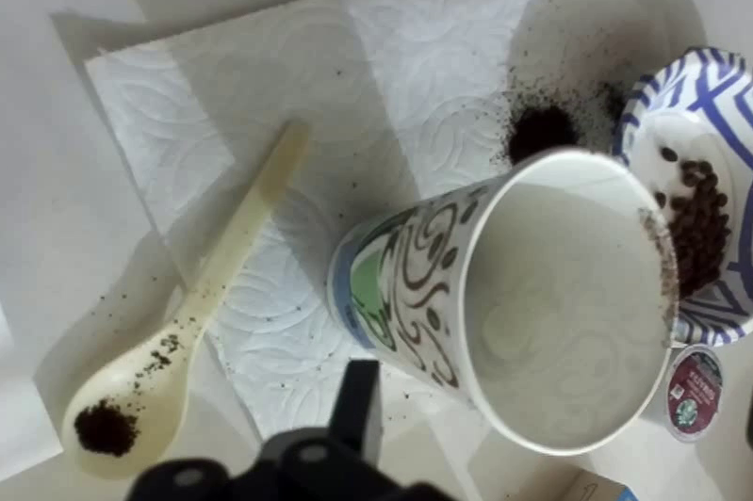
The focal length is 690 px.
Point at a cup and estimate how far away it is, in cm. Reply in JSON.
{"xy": [506, 291], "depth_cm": 26.9}
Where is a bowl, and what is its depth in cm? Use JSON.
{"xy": [703, 112], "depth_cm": 36.5}
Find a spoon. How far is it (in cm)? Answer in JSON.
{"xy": [133, 390], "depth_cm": 24.1}
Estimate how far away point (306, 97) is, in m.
0.26
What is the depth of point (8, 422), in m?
0.20
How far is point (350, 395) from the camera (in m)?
0.14
